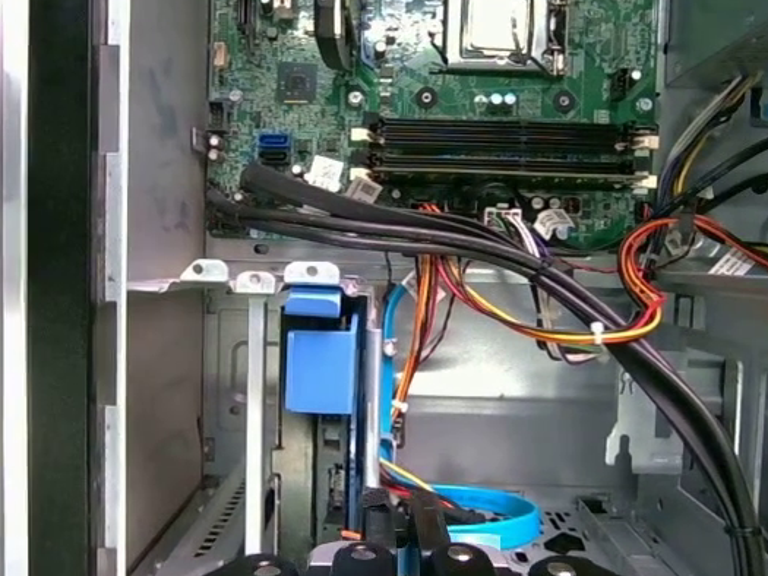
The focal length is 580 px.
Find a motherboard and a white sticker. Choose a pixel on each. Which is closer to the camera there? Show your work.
Motherboard: at (461, 70), depth ≈ 31.2 cm
White sticker: at (735, 263), depth ≈ 27.5 cm
Depths: 27.5 < 31.2
Answer: white sticker
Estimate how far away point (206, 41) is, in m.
0.319
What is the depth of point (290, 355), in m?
0.181
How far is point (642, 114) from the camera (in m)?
0.312
